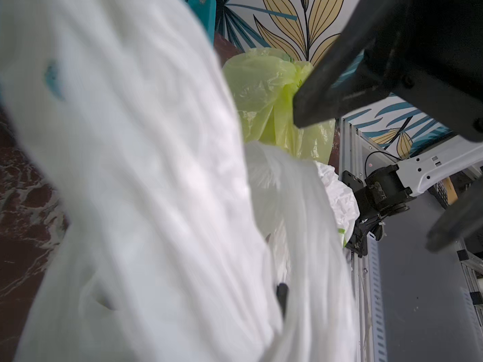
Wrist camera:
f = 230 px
How far does the TCP still need to travel forward to reach the level of the light green bag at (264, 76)? Tell me briefly.

About 27.9 centimetres along the axis.

sideways offset the light green bag vs gripper
Tell me briefly.

1.3 centimetres to the left, more or less.

Check the wrist cam and decide if the hand goes up or down to aim at the light green bag. Tell me briefly.

It's up.

